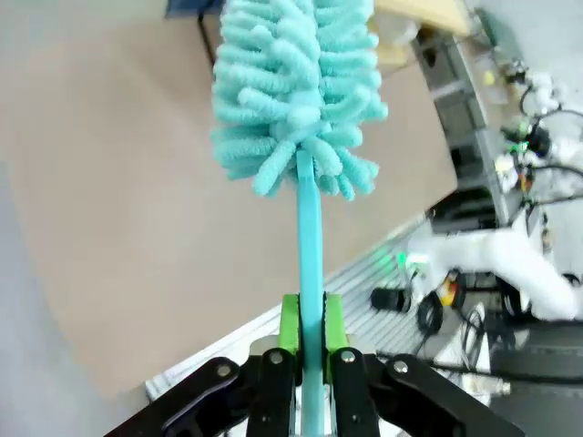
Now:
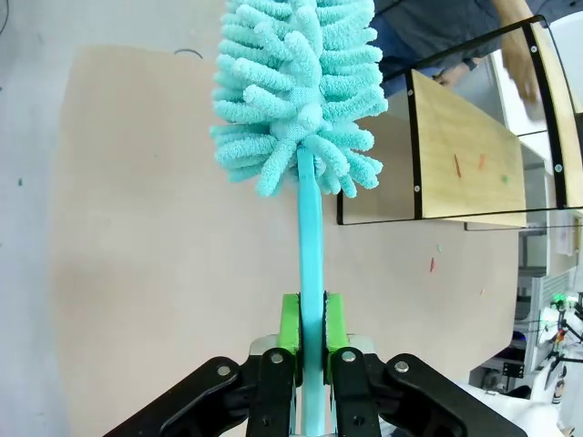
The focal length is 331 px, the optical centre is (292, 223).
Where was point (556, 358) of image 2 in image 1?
[529, 204]
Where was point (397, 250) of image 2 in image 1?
hidden
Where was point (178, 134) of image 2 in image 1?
[78, 88]
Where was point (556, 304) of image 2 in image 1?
[510, 153]
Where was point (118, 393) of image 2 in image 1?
[92, 294]
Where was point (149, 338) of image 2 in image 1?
[101, 238]
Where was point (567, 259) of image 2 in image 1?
[504, 108]
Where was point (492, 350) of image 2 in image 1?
[435, 193]
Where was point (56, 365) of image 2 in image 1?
[41, 288]
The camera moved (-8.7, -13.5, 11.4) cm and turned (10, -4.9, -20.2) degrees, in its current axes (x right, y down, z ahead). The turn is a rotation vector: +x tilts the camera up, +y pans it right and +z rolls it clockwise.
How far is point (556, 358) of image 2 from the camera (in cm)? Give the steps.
Same point in image 1: (529, 204)
Lens distortion: too large to triangulate
Depth ≈ 168.4 cm
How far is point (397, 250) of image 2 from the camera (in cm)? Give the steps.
Same point in image 1: hidden, so can't triangulate
Depth ≈ 58.9 cm
